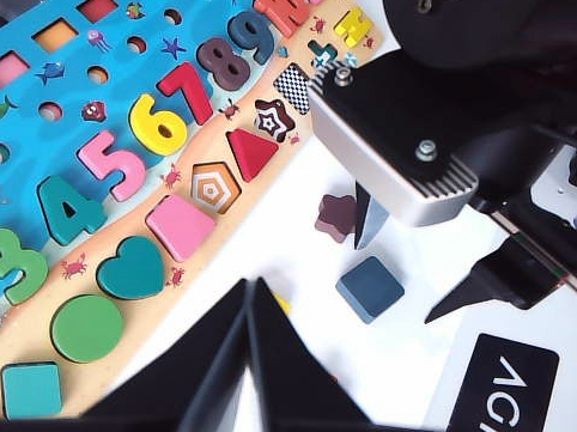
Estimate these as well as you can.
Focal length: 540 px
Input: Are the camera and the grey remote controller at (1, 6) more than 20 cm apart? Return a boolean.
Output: True
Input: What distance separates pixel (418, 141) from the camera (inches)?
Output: 7.0 in.
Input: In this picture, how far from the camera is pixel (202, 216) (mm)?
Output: 330 mm.
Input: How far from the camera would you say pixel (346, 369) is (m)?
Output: 0.337 m.
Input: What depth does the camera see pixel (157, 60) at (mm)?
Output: 349 mm.
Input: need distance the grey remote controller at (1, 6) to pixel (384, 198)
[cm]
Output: 28.2 cm.
